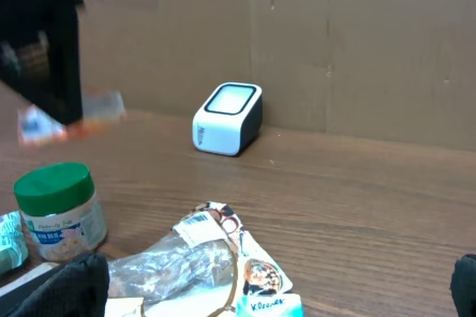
**Is the jar lost if only the right half of the frame is kept?**
yes

**To get the jar closer to the gripper, should someone slide it left or right in the camera image?**
right

**With y measured upward from the image's bottom edge, which of the teal pack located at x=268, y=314 or the jar comes first when sorting by y ascending?**
the teal pack

**If a scanner read this picture from top to bottom, which of the jar or the teal pack would get scanned last?**
the teal pack

